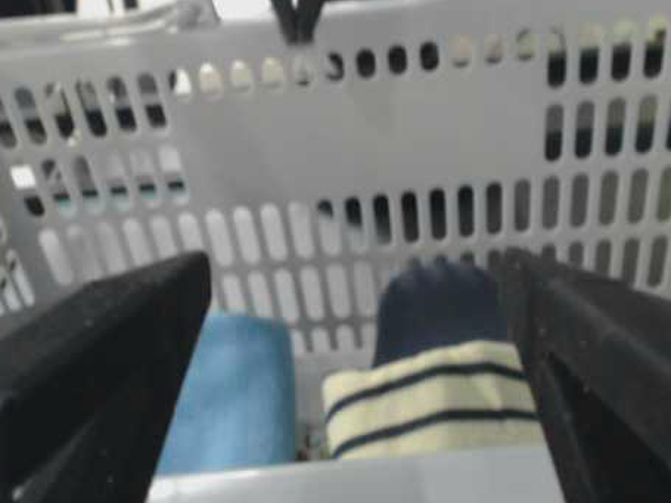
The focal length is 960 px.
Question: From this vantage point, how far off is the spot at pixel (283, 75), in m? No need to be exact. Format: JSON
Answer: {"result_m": 0.39}

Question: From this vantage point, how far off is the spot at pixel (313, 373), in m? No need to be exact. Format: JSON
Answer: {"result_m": 0.46}

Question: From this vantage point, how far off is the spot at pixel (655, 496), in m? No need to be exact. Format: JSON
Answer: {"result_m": 0.12}

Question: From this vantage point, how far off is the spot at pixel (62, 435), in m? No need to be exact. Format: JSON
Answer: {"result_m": 0.10}

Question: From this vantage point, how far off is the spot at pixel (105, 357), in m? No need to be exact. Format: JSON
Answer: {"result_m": 0.11}

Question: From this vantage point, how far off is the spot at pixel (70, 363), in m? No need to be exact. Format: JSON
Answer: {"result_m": 0.10}

